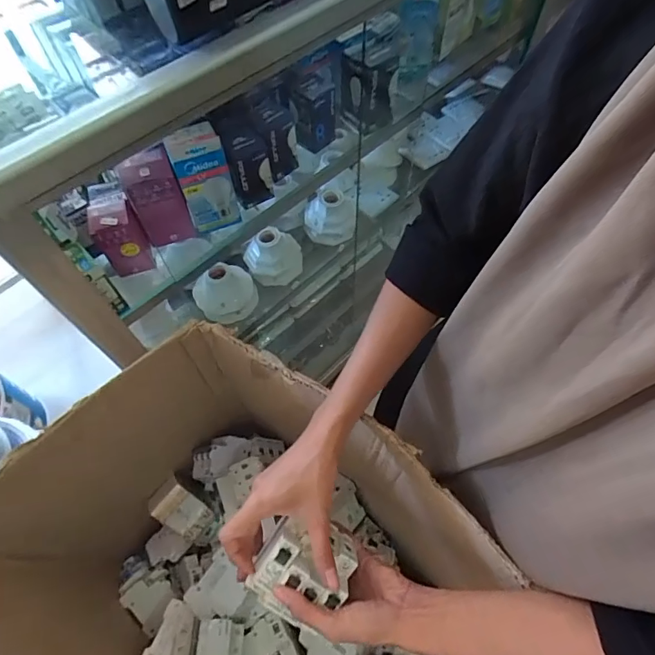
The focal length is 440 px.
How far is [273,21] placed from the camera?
43.5 centimetres

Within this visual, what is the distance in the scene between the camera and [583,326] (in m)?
0.213

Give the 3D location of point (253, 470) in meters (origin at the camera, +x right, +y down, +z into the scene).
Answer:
(-0.101, 0.195, 0.602)

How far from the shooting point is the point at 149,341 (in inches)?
30.91

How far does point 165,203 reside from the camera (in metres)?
0.555

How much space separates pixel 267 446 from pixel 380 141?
1.801 ft

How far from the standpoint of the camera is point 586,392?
0.217 metres

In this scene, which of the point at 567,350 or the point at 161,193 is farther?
the point at 161,193

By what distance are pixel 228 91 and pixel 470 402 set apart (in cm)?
37.1

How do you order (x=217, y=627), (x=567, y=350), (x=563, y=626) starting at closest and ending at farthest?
(x=567, y=350) → (x=563, y=626) → (x=217, y=627)

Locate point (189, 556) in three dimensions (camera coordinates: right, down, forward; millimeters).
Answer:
(-205, 341, 656)

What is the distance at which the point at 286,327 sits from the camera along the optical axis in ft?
3.455

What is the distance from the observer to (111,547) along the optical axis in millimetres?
676

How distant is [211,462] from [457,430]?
1.311 ft

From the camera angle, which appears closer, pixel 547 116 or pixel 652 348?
pixel 652 348

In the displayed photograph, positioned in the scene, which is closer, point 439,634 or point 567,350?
point 567,350

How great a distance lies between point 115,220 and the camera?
52.5 centimetres

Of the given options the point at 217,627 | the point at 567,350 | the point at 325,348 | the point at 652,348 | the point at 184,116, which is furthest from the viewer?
the point at 325,348

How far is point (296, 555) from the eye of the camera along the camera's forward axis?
0.367 m

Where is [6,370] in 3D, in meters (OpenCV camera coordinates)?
(-1.336, 0.178, 1.835)

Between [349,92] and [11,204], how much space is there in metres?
0.535

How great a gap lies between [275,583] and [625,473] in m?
0.278

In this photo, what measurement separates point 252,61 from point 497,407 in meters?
0.393
